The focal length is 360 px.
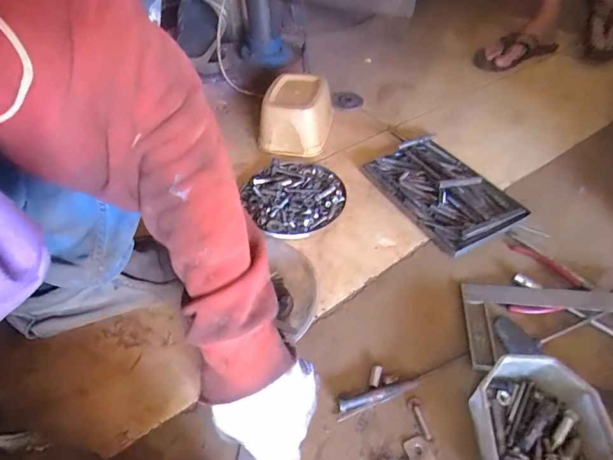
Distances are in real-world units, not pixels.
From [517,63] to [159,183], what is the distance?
0.950 m

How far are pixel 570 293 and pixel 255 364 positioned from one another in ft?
1.420

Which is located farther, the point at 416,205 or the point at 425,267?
the point at 416,205

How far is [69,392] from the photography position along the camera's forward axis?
1.416 feet

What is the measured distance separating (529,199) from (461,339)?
293 millimetres

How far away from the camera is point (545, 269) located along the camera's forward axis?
52.1 centimetres

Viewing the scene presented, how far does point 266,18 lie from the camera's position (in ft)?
2.742

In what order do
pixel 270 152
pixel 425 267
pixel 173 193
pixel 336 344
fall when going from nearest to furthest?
1. pixel 173 193
2. pixel 336 344
3. pixel 425 267
4. pixel 270 152

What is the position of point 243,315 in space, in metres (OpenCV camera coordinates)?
(-0.053, 0.072, 0.301)

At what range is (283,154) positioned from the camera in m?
0.722

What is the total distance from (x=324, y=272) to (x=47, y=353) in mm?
379

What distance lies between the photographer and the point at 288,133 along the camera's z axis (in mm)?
689

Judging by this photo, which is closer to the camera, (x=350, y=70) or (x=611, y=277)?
(x=611, y=277)

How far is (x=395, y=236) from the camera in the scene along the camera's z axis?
0.576 metres

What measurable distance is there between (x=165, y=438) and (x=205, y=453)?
0.163 feet

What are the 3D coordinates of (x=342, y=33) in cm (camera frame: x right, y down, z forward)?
(9.8, -53.9, 98.2)

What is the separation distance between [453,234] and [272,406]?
37.4 centimetres

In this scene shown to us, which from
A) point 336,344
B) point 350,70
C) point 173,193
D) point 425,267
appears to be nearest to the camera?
point 173,193

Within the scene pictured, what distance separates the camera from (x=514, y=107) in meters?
0.930

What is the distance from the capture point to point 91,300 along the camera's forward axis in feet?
1.451

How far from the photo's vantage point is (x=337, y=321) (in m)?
0.484

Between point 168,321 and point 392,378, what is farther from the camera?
point 168,321

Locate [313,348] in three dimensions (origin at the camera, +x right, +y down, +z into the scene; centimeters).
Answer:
(0.9, 15.3, 46.4)
